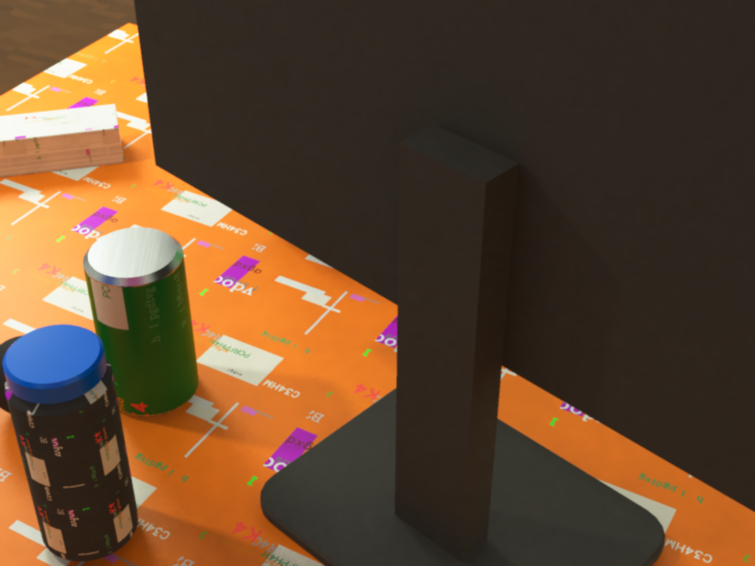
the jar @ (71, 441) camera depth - 657 millimeters.
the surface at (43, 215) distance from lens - 1032 millimeters.
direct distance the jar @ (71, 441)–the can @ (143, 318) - 132 millimeters.
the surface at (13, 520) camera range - 750 millimeters.
